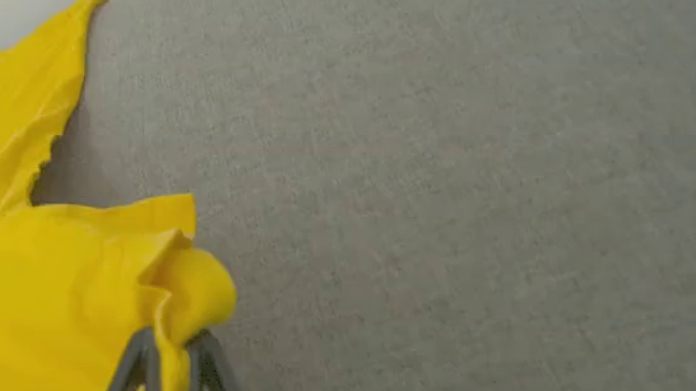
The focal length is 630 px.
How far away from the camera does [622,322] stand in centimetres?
19.6

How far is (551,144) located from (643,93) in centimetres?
3.4

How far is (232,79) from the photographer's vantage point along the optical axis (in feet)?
0.959

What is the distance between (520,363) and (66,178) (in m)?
0.206

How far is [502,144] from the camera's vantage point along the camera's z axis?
0.237 meters

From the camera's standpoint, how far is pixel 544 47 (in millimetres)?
261

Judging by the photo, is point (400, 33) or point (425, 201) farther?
point (400, 33)

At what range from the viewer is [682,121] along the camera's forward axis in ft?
0.758

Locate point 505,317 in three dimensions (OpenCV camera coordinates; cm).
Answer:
(4.5, 3.7, 20.1)

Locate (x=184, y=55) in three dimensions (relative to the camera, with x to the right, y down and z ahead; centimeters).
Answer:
(-8.2, -7.1, 31.6)

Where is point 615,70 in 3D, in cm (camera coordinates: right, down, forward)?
(8.7, -4.1, 24.8)

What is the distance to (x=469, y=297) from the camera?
8.12 inches

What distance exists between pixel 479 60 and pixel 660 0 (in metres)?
0.063

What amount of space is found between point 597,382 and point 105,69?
10.67 inches

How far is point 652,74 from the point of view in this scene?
0.245 m

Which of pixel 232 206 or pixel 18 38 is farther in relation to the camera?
pixel 18 38

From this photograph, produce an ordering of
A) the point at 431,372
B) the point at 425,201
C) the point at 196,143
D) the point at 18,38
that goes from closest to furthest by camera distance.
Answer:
the point at 431,372 → the point at 425,201 → the point at 196,143 → the point at 18,38

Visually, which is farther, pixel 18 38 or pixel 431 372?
pixel 18 38

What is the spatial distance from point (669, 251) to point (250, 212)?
0.429 ft

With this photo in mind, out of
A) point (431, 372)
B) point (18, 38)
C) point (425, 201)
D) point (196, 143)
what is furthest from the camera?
point (18, 38)

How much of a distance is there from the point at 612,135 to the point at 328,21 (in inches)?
5.15

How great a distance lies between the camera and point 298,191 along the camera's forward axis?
24.2cm

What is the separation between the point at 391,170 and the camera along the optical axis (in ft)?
0.785
